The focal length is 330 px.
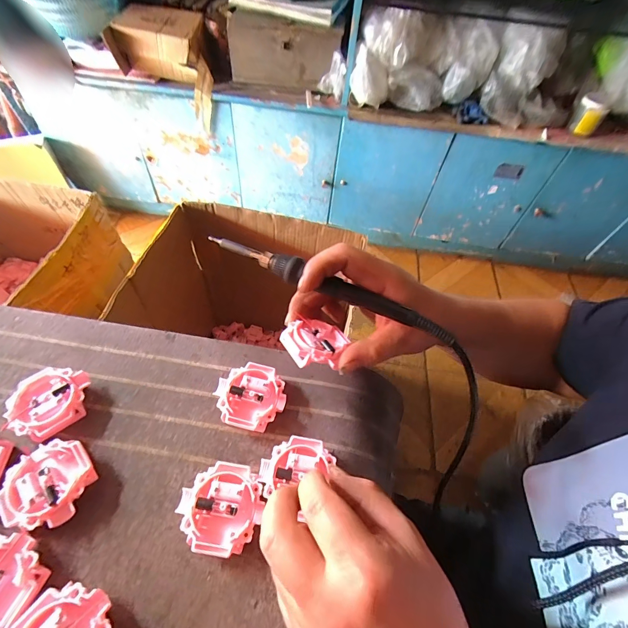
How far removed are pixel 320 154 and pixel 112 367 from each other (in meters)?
1.014

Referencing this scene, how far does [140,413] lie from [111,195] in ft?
4.518

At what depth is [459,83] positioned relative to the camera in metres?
0.954

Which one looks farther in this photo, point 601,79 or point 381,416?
point 601,79

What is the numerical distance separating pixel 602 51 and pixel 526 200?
43.6cm

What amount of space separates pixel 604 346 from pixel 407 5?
2.918ft

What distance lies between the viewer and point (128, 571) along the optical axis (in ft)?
0.687

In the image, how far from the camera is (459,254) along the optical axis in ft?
4.459

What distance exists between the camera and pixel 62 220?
0.759m

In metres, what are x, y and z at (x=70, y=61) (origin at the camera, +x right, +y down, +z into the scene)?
(-0.707, -0.733, 0.967)

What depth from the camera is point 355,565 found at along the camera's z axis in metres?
0.157

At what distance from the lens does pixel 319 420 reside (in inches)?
10.60

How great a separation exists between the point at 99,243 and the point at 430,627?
79.0 centimetres

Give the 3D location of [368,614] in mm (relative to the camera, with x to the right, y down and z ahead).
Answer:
(24, 133, 148)

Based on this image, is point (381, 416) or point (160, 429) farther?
point (381, 416)

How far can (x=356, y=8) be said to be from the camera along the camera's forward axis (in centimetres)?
76.3

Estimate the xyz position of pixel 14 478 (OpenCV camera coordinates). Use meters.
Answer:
(-0.201, 0.110, 0.224)

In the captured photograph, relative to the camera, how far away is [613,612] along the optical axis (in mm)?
193

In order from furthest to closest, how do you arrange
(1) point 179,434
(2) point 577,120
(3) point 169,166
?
(3) point 169,166
(2) point 577,120
(1) point 179,434

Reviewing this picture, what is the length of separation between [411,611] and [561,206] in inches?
53.69

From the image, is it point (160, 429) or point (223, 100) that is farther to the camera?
point (223, 100)

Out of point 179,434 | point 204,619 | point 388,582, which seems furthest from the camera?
point 179,434

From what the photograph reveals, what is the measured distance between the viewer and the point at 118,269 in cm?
77.4
